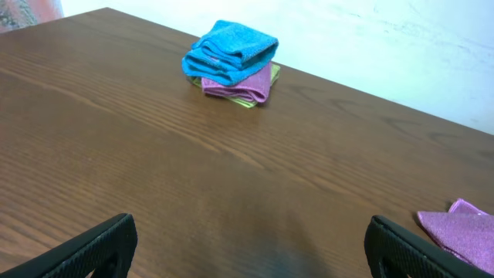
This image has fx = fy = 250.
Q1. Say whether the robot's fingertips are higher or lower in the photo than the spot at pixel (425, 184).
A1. lower

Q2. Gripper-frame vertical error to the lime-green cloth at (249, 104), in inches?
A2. 2.4 down

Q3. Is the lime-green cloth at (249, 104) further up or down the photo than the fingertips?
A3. up

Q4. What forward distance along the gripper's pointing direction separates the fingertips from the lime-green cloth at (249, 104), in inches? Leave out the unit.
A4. 13.1

